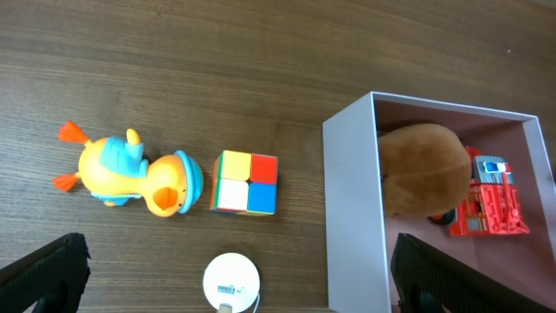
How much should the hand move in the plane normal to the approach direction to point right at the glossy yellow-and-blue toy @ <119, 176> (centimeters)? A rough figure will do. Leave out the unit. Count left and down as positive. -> 10, 7
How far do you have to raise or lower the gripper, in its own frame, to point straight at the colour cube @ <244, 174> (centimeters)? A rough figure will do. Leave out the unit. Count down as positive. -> 8
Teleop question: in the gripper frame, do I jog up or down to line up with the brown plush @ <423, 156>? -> down
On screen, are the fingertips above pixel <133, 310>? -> yes
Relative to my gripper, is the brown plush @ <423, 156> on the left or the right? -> right
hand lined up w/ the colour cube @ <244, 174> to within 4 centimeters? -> no
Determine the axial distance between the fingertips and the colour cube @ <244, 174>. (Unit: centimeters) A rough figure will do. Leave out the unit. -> 16
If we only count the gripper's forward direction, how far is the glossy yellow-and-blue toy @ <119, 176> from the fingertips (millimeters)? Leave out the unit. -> 142
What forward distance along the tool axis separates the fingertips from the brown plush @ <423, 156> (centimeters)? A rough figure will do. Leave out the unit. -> 18
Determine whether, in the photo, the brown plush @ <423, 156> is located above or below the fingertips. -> above
